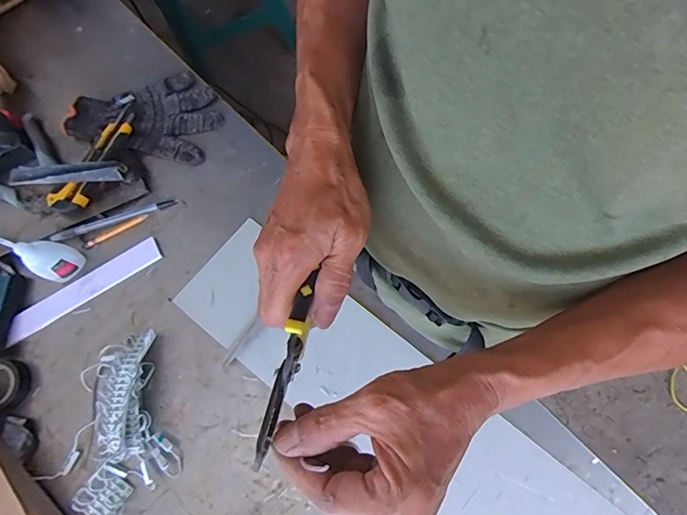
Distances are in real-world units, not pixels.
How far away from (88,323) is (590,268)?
0.552 meters

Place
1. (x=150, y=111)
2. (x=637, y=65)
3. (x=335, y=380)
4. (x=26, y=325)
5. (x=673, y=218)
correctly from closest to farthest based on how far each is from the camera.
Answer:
1. (x=637, y=65)
2. (x=673, y=218)
3. (x=335, y=380)
4. (x=26, y=325)
5. (x=150, y=111)

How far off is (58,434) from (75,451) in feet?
0.101

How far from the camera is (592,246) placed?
0.922 ft

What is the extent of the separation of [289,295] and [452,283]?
0.396 feet

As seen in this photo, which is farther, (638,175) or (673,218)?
(673,218)

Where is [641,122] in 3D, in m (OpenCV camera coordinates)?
(0.133, -0.060, 0.185)

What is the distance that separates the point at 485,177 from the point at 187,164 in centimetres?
44.9

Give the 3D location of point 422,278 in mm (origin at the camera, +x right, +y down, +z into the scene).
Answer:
(61, 16, 336)

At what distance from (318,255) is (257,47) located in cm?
141.1

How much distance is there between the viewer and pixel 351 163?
0.303 metres

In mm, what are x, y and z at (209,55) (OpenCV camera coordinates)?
(-406, -623, 1417)

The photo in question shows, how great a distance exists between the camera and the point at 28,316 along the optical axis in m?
0.569

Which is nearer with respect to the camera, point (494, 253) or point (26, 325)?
point (494, 253)

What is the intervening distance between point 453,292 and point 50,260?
47.3cm

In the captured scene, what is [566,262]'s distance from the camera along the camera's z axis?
28.2cm

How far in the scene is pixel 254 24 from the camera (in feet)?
4.828

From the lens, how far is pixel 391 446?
0.239 metres

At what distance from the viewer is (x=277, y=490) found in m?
0.491

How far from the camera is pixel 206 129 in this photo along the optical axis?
0.626 m

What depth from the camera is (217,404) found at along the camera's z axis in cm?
52.2

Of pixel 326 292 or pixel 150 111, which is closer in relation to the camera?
pixel 326 292

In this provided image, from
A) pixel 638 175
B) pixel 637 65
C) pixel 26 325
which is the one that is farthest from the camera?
pixel 26 325
